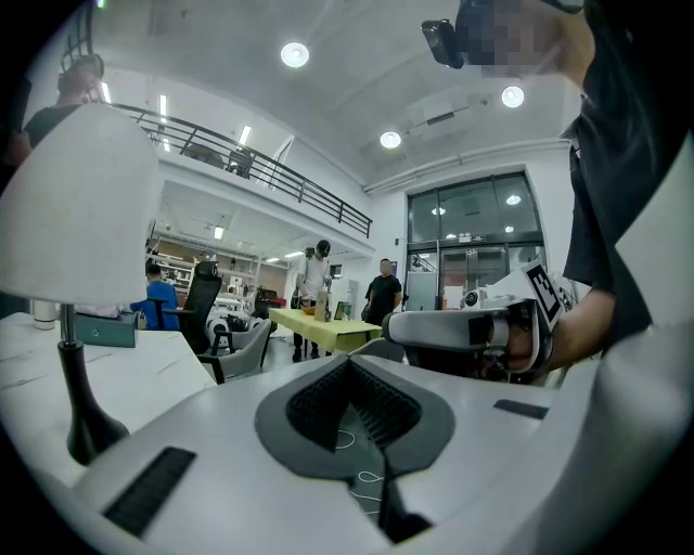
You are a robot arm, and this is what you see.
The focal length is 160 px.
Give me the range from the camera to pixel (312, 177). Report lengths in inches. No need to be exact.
164 inches
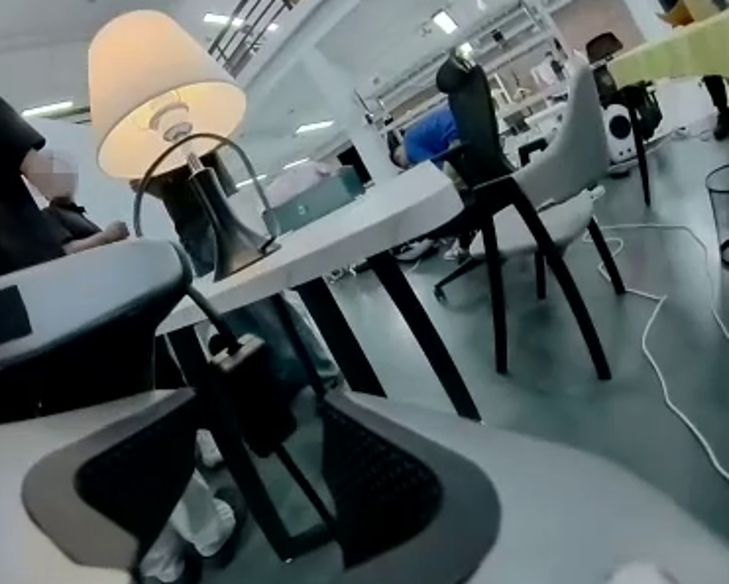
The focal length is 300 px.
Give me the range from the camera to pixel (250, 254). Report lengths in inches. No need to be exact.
12 inches
